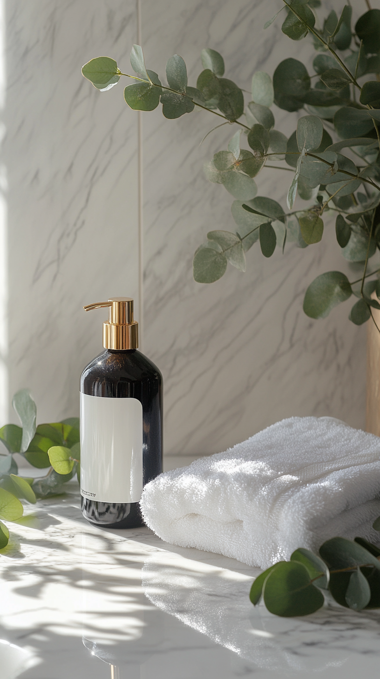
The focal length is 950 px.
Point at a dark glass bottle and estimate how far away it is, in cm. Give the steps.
Location: (125, 385)
Edges: (125, 528), (127, 299)
Size in pixels = √((127 - 125)² + (528 - 299)²) = 229 px
True size ≈ 19.7 cm
Depth = focal length × true size / size in pixels = 950 × 19.7 / 229 = 81.7 cm
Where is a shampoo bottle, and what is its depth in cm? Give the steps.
Location: (118, 424)
Edges: (114, 528), (125, 297)
Size in pixels = √((125 - 114)² + (528 - 297)²) = 231 px
True size ≈ 19.8 cm
Depth = focal length × true size / size in pixels = 950 × 19.8 / 231 = 81.4 cm
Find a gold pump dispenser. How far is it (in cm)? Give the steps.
Location: (118, 324)
Edges: (110, 297), (126, 348)
Size in pixels = √((126 - 110)² + (348 - 297)²) = 53 px
True size ≈ 4.6 cm
Depth = focal length × true size / size in pixels = 950 × 4.6 / 53 = 82.5 cm
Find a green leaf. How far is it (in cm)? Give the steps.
Location: (25, 415)
Edges: (23, 389), (26, 449)
Size in pixels = √((26 - 23)² + (449 - 389)²) = 60 px
True size ≈ 5.9 cm
Depth = focal length × true size / size in pixels = 950 × 5.9 / 60 = 93.4 cm
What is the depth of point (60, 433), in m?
0.96
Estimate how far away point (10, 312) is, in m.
1.01
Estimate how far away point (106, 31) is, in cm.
97.3
